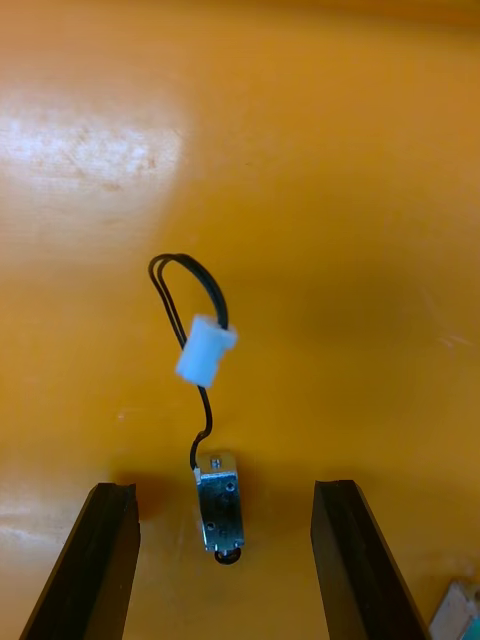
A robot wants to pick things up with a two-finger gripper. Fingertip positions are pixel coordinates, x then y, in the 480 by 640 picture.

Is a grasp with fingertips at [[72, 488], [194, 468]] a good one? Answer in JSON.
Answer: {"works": false, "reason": "finger_hits_object"}

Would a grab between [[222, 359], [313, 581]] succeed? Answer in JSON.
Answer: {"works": false, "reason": "slips"}

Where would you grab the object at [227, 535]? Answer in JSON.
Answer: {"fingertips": [[159, 503], [282, 481]]}

